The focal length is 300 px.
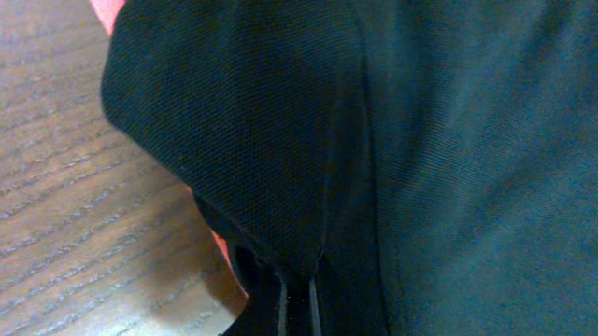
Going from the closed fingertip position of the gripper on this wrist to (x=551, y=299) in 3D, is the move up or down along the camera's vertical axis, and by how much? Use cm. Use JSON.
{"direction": "down", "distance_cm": 2.0}

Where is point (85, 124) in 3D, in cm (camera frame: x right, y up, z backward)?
(-7.4, 1.5, -10.6)

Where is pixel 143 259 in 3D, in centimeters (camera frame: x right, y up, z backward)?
(-5.4, -3.3, -10.7)

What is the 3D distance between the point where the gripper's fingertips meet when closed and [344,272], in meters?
0.018

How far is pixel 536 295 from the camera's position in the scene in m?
0.124

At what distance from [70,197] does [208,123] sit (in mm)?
59

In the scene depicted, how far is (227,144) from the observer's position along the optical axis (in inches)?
3.45

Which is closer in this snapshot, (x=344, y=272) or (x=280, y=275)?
(x=280, y=275)

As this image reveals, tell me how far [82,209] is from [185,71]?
6.1 cm

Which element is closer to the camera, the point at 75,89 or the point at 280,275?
the point at 280,275

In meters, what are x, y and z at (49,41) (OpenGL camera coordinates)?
(-0.086, 0.044, -0.105)

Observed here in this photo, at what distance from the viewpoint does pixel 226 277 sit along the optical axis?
114 mm

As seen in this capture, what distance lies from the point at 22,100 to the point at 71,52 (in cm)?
2.3

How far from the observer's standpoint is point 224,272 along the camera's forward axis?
114mm

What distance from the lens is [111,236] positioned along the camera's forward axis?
105mm

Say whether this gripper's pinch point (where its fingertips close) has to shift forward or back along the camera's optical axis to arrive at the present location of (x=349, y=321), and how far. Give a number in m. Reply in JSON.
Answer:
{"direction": "back", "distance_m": 0.038}

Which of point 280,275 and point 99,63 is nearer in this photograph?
point 280,275

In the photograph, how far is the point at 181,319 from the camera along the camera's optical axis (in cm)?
10.9

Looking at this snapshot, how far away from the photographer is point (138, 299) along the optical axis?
0.106m

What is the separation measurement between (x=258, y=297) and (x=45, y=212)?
0.276 ft

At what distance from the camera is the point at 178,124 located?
88 mm

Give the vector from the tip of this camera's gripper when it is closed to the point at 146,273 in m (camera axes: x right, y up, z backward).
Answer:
(-0.053, -0.003, -0.012)

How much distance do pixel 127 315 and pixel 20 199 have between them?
0.173 ft

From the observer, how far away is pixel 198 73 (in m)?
0.089
